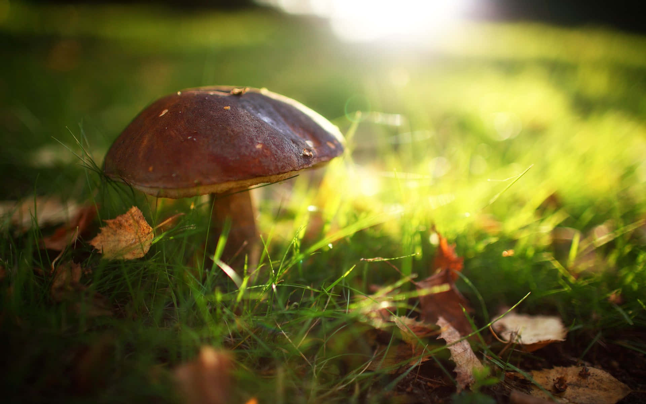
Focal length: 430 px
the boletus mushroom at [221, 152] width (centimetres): 9.7
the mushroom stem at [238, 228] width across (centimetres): 2.3
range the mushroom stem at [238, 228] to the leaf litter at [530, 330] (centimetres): 14.8
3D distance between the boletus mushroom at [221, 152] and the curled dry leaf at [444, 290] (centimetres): 11.4
